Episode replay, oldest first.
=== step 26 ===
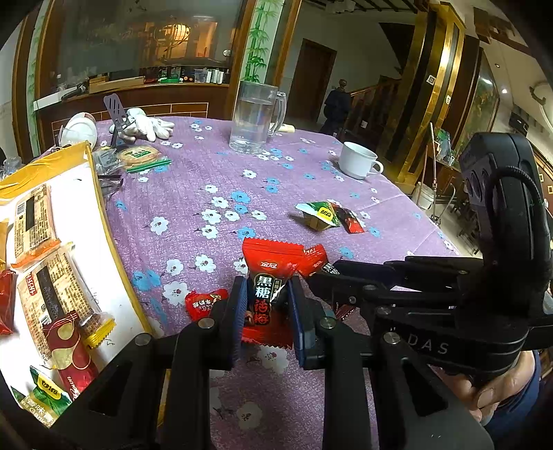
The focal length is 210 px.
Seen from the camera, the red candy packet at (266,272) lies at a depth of 5 inches.
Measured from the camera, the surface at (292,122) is 160 inches away.
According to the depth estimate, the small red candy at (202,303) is 6 inches from the camera.
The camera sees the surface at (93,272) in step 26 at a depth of 5 inches.
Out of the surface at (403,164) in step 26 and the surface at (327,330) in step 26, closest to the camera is the surface at (327,330) in step 26.
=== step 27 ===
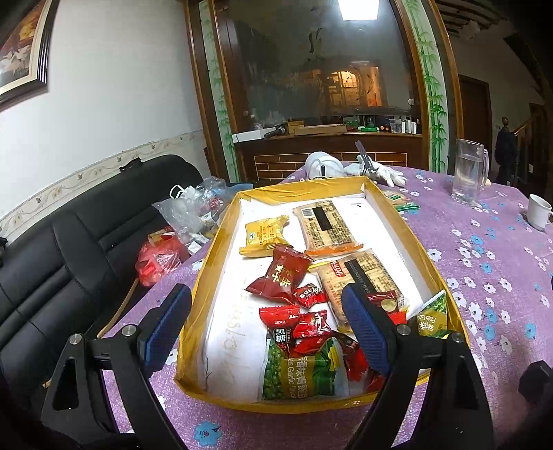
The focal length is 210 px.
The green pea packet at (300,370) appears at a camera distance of 5 inches.
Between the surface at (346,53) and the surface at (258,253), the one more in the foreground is the surface at (258,253).
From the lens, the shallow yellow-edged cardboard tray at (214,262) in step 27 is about 9 inches away.
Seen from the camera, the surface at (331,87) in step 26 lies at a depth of 156 inches.
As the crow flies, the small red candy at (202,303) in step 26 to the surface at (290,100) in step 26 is 196 inches.
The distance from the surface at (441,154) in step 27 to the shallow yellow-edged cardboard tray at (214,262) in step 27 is 59 inches.
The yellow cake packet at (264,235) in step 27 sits 10 inches from the camera.
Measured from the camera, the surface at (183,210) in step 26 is 10 inches away.
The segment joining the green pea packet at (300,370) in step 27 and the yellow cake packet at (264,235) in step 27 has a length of 7 inches.
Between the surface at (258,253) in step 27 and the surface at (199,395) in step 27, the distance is 7 inches.
